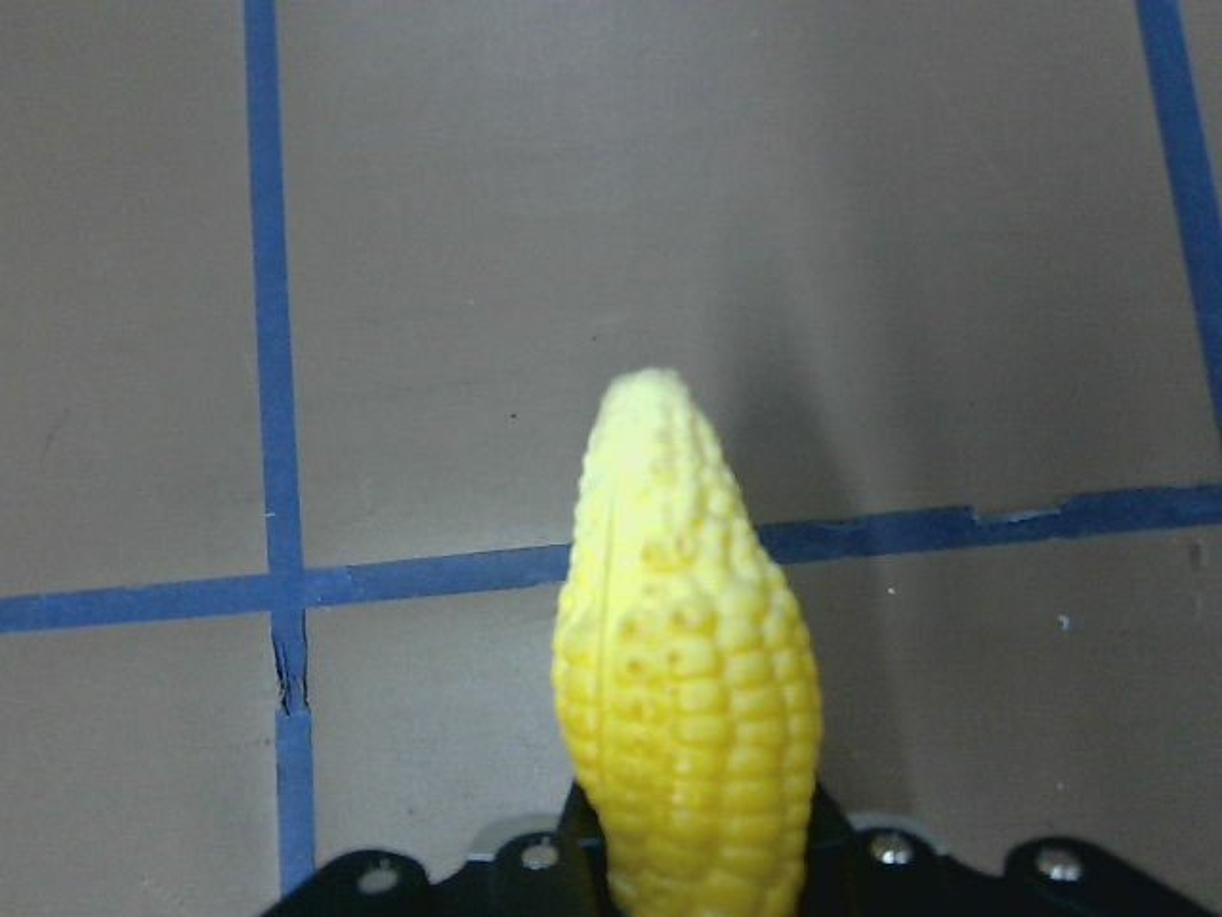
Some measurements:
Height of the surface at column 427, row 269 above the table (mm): 0
